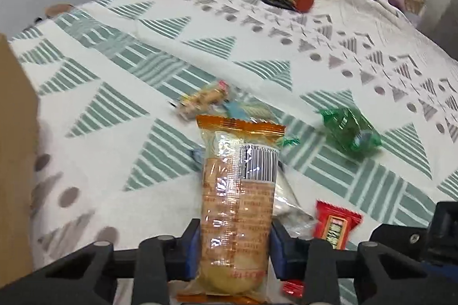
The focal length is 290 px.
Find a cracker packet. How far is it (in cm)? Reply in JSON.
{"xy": [237, 204], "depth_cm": 13.2}
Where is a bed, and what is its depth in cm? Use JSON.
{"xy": [376, 60], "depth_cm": 37.1}
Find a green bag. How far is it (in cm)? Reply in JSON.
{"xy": [351, 134], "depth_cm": 21.7}
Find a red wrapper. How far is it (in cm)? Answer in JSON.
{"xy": [335, 226], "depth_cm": 17.0}
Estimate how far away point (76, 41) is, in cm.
30.9
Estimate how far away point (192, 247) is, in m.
0.11
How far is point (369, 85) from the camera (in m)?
0.32
